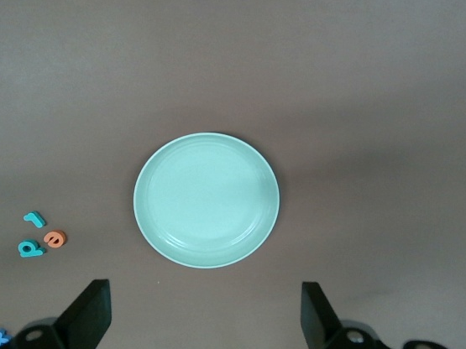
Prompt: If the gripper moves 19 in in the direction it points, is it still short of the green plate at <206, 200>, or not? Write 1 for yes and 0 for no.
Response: 0

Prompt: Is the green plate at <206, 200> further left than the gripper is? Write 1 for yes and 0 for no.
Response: 1

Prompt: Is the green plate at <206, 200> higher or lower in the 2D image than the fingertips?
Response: higher

